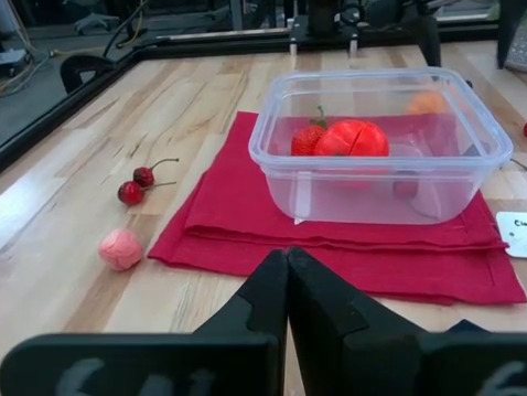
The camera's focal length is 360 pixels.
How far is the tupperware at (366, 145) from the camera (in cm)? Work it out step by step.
True span ≈ 17.5 cm
Opposite edges: (249, 145), (512, 145)
Span in the image = 512 − 249 = 263 px
Distance = focal length × true span ÷ span in the image = 360 × 17.5 ÷ 263 = 24.0 cm
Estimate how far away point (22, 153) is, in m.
0.452
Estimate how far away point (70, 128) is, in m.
0.506
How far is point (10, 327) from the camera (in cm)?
24.3
